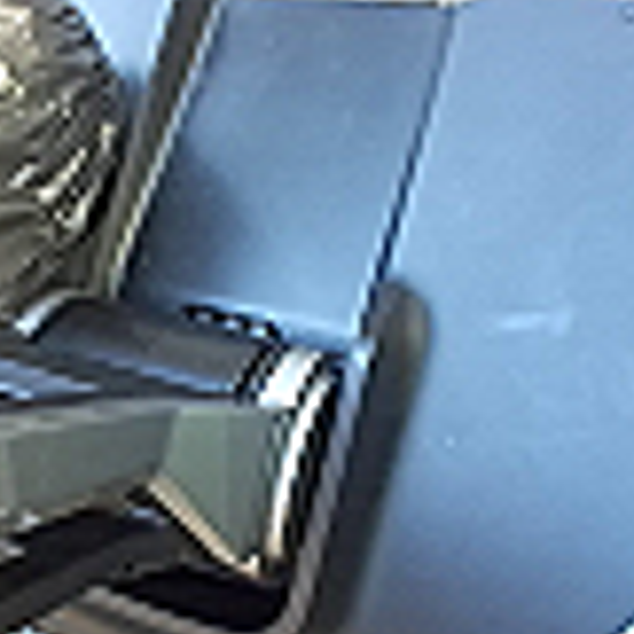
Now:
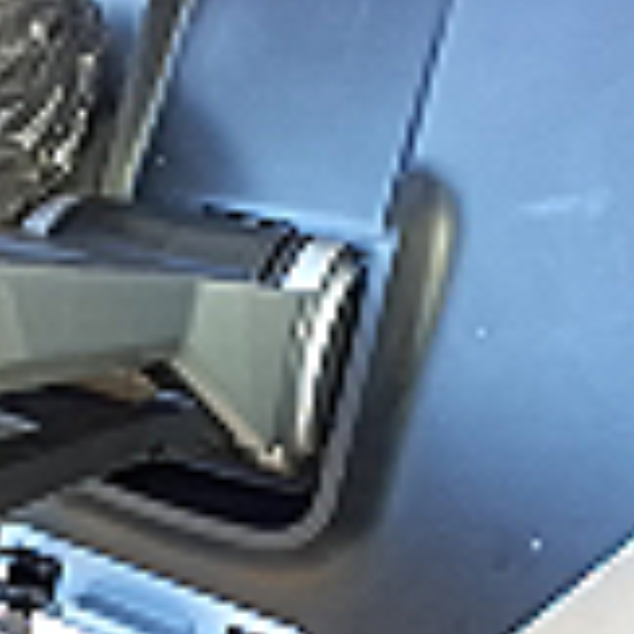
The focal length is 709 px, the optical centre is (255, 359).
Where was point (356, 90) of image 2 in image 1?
[338, 199]
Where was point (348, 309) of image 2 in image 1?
[324, 414]
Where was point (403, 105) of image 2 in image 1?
[380, 216]
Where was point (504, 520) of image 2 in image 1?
[474, 628]
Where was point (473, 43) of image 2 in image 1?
[447, 166]
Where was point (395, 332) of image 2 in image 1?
[371, 433]
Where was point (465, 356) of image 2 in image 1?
[436, 463]
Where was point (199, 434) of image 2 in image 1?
[174, 548]
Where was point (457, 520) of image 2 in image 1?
[427, 626]
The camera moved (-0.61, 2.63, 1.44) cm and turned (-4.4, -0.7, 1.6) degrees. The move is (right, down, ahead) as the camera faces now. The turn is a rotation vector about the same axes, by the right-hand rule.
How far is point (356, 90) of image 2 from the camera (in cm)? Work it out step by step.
Same point in image 1: (338, 199)
Lens distortion: small
With the camera's turn undone = (338, 199) rotated by (4.4, 0.7, -1.6) degrees = (343, 138)
Shift in y = 138 - 90 = 48 px
Pixels from centre = 138 - 359 = -221 px
Depth = (focal length * move down - pixels from centre * move ahead) / shift = (709 * 2.63 - (-221) * 1.44) / 48 = (1864.67 - (-318.24)) / 48 = 2182.91 / 48 = 45.5 cm
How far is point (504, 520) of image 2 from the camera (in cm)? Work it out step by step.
Same point in image 1: (474, 628)
Lens distortion: small
With the camera's turn undone = (474, 628) rotated by (4.4, 0.7, -1.6) degrees = (484, 562)
Shift in y = 562 - 520 = 42 px
Pixels from centre = 562 - 359 = 203 px
Depth = (focal length * move down - pixels from centre * move ahead) / shift = (709 * 2.63 - 203 * 1.44) / 42 = (1864.67 - 292.32) / 42 = 1572.35 / 42 = 37.4 cm
